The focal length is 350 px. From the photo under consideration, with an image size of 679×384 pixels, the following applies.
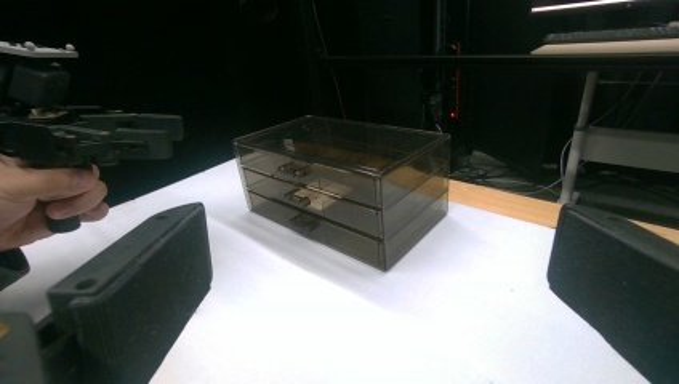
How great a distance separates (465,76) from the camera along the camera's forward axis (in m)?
2.06

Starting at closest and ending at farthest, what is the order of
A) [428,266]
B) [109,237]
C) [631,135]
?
[428,266] < [109,237] < [631,135]

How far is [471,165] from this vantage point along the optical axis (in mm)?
2183

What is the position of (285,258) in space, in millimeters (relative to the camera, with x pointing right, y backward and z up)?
(-60, -383, -73)

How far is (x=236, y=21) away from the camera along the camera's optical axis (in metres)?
1.25

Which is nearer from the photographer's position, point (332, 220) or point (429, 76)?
point (332, 220)

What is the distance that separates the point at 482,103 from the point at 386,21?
2.932 ft

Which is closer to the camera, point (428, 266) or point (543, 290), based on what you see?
point (543, 290)

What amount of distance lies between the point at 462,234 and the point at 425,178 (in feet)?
0.28

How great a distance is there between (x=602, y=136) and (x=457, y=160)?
33.77 inches

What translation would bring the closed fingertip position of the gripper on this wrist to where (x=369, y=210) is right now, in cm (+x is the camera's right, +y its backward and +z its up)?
(1.8, -21.4, -1.0)

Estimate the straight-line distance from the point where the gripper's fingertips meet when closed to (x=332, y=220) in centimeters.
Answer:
26.0

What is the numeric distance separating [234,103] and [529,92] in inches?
52.80

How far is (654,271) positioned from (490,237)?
1.117 feet

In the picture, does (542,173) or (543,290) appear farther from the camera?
(542,173)

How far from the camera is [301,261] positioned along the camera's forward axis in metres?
0.38

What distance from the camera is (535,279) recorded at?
0.32 m

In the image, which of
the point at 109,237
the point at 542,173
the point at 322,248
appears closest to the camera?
the point at 322,248

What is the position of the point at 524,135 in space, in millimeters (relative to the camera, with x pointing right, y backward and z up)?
(916, -1730, 285)

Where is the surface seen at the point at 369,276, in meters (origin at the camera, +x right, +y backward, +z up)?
(0.028, -0.345, -0.083)

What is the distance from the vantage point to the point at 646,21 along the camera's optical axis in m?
1.28

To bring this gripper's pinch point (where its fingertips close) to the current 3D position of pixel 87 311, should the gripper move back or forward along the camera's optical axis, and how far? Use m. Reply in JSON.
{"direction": "back", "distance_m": 0.060}

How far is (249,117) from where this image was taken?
1.37 metres

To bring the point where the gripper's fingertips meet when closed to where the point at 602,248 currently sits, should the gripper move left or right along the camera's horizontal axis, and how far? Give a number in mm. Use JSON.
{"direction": "right", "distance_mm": 46}

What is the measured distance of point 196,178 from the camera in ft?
2.05

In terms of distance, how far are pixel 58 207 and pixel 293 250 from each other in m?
0.22

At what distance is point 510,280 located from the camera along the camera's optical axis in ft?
1.05
